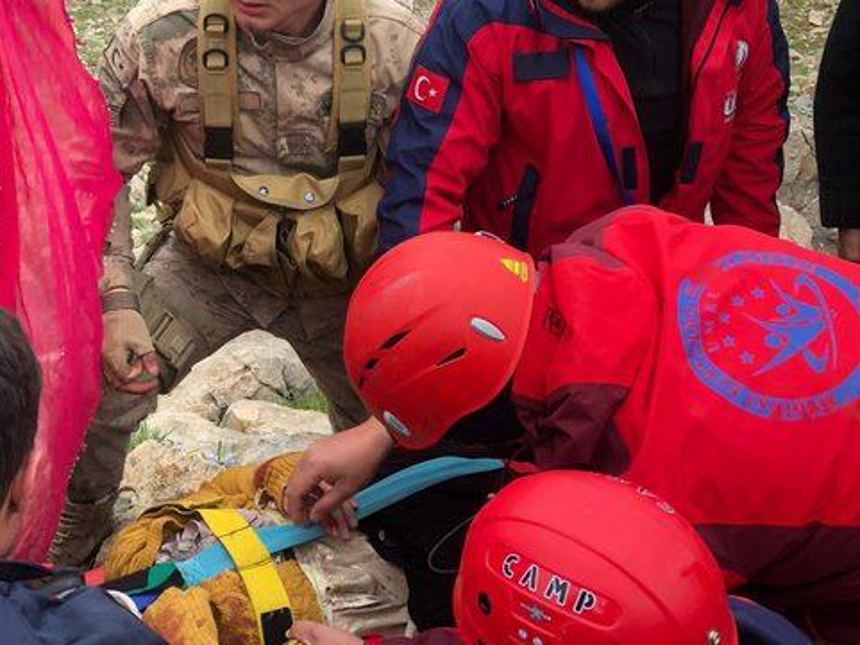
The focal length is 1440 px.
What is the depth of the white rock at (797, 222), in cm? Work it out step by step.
Edges: (781, 203), (812, 247)
True size ≈ 28.0 cm
Size in pixels = √((812 - 781)² + (247 - 203)²) = 54 px
Depth = focal length × true size / size in pixels = 1440 × 28.0 / 54 = 746.7 cm
